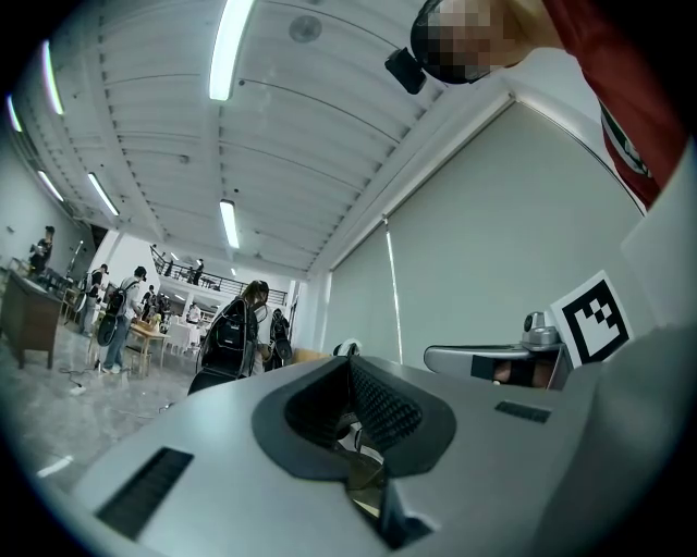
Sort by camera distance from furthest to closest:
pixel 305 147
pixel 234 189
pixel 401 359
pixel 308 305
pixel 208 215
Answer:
1. pixel 308 305
2. pixel 208 215
3. pixel 234 189
4. pixel 305 147
5. pixel 401 359

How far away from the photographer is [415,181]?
1.597 m

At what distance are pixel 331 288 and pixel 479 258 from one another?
2.724 meters

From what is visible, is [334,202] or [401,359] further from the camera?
[334,202]

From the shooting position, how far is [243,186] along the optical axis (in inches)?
80.29

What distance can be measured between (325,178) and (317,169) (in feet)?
0.571

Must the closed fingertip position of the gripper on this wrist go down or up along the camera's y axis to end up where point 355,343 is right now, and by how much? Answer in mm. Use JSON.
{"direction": "down", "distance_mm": 589}

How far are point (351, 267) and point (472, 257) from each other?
1953 mm

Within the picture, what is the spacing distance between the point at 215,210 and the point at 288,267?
7.486ft

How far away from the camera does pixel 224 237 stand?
3.148m

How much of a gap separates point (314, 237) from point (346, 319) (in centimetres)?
173.3

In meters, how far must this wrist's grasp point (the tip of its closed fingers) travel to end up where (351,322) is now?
2.259

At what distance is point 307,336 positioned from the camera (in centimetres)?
319.8

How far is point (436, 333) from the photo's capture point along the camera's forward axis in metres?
1.122

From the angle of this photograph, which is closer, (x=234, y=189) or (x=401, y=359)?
(x=401, y=359)

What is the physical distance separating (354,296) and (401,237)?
3.601 ft

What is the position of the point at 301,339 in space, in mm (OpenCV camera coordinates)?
(-1061, 1496, 3570)

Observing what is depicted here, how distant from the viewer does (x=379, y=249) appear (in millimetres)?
2159

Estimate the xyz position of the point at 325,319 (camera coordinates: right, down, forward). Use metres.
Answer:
(-0.419, 0.839, 3.055)

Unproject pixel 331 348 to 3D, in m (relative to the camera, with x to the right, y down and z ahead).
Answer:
(-0.255, 1.217, 2.574)

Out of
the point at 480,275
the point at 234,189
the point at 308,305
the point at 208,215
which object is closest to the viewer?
the point at 480,275

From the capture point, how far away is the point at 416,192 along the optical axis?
1.742 meters

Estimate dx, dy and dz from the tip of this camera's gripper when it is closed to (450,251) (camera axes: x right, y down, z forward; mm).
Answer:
(837, -248, 1093)

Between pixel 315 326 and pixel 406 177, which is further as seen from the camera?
pixel 315 326

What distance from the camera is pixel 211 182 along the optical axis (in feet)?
5.833

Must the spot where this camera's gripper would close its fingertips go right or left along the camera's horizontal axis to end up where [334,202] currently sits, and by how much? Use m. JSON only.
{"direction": "left", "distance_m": 0.192}

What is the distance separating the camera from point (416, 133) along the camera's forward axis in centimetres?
132.1
